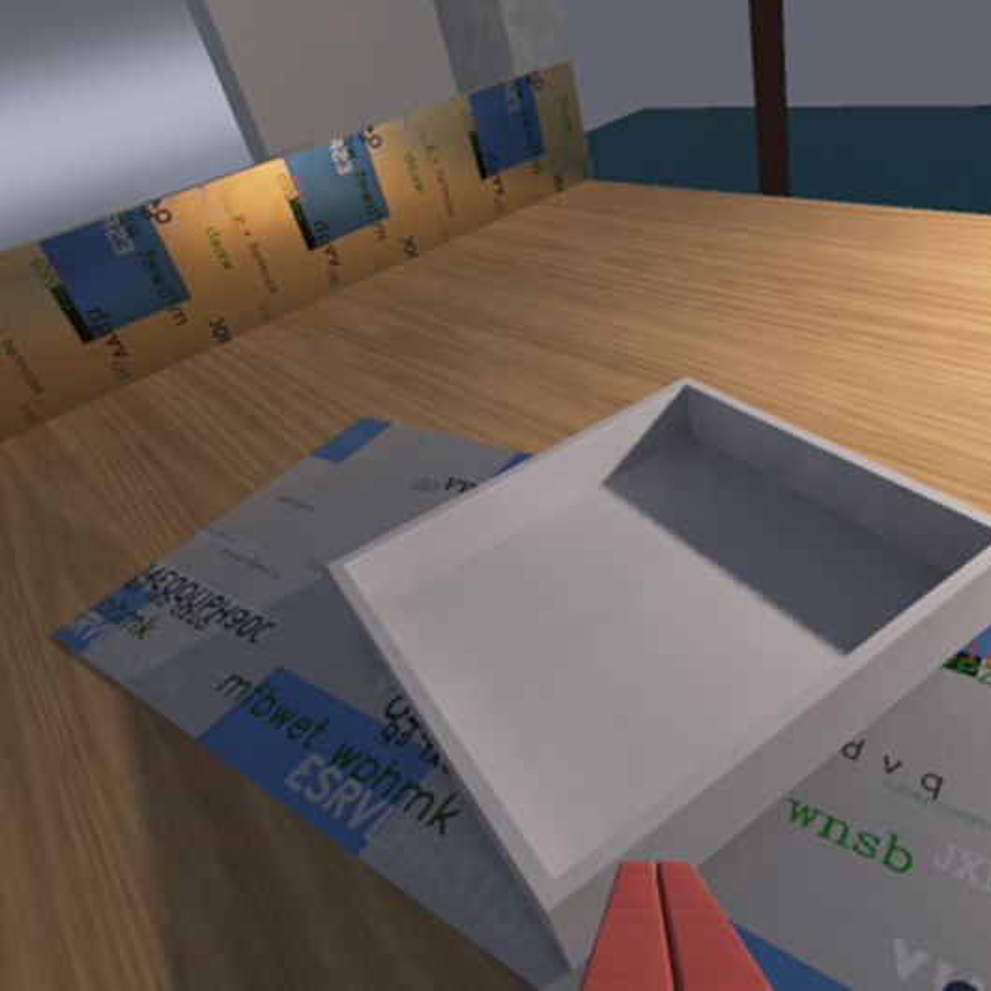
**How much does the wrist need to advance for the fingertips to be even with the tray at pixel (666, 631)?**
about 0.312 metres

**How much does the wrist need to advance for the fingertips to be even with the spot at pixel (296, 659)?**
about 0.353 metres

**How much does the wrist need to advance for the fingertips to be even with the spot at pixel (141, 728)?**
about 0.332 metres

